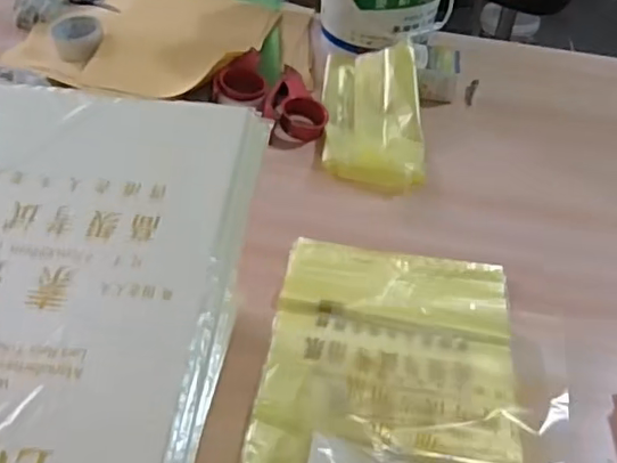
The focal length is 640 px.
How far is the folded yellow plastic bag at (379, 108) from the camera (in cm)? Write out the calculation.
Opposite edges: (396, 43), (396, 192)
Physical size ≈ 25.4 cm
Apparent size = 192 − 43 = 149 px
Depth = focal length × physical size / apparent size = 640 × 25.4 / 149 = 109.1 cm
